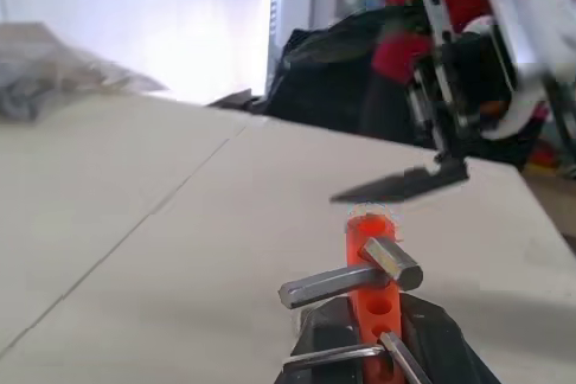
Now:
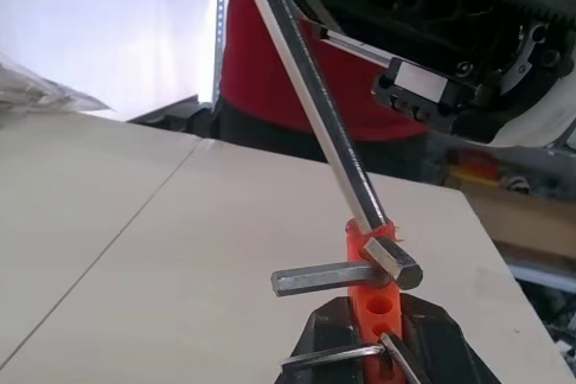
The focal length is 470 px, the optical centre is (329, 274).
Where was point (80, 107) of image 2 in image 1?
[139, 88]
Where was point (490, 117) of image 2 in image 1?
moved
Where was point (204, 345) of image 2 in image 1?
[247, 295]
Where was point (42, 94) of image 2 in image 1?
[104, 74]
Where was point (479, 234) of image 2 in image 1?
[533, 209]
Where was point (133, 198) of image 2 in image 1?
[184, 166]
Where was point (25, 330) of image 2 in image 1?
[79, 274]
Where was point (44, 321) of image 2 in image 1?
[97, 268]
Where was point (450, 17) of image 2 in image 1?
moved
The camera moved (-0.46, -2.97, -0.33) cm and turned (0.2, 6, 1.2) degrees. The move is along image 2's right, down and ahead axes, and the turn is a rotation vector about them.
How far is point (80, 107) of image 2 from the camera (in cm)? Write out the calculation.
Same point in image 1: (139, 88)
Lens distortion: small
With the camera's turn undone = (139, 88) rotated by (-0.2, -6, -1.2) degrees = (75, 85)
Shift in y = 85 - 107 = -22 px
Pixels from centre = 85 - 274 = -189 px
Depth = (focal length × move down - pixels from centre × move ahead) / shift = (470 × (-2.97) - (-189) × (-0.33)) / (-22) = (-1395.9 - 62.37) / (-22) = -1458.27 / (-22) = 66.3 cm
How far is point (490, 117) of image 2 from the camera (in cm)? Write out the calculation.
Same point in image 1: it moved, so can't triangulate
Depth ≈ 14.7 cm
